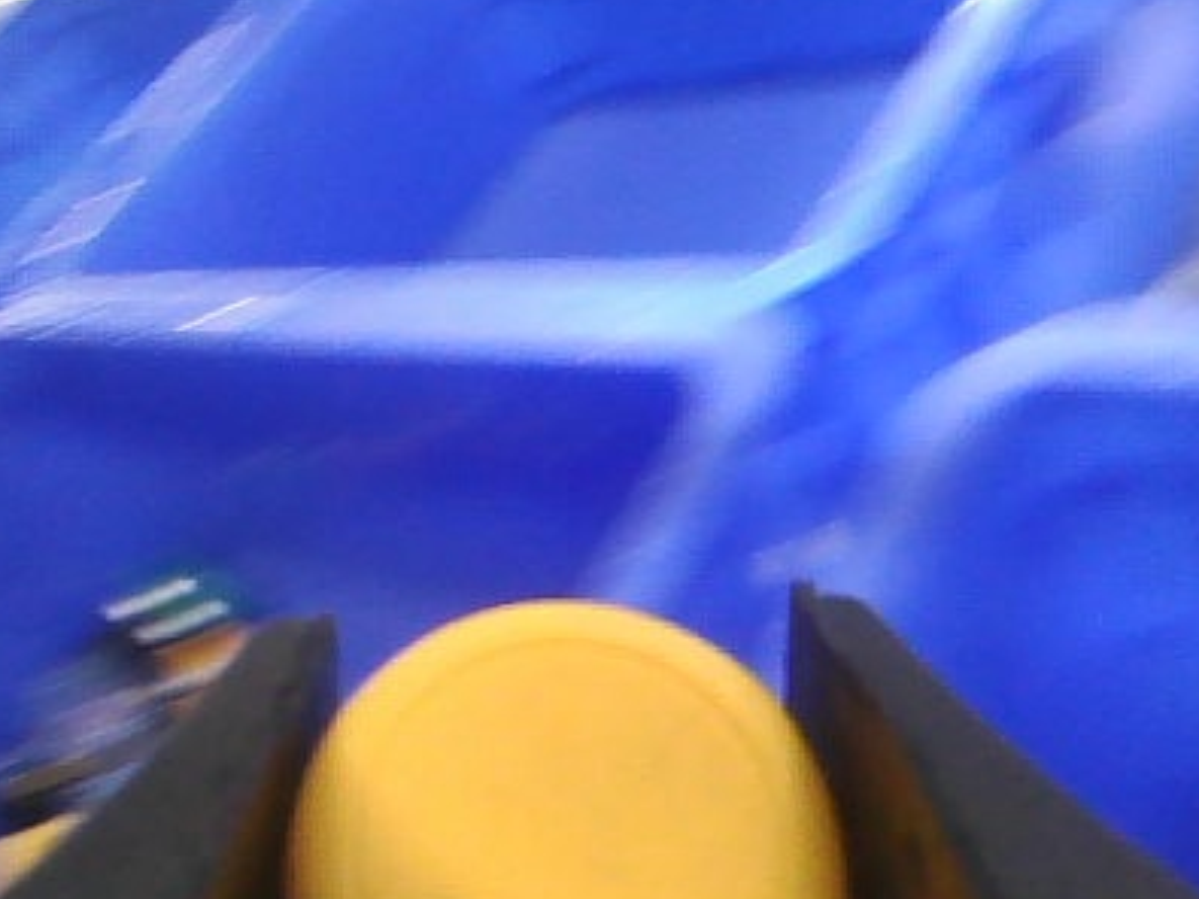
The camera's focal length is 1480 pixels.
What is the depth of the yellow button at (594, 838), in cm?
9.3
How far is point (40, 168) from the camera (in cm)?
84.6
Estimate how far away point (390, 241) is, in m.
0.706
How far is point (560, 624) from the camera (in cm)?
10.3
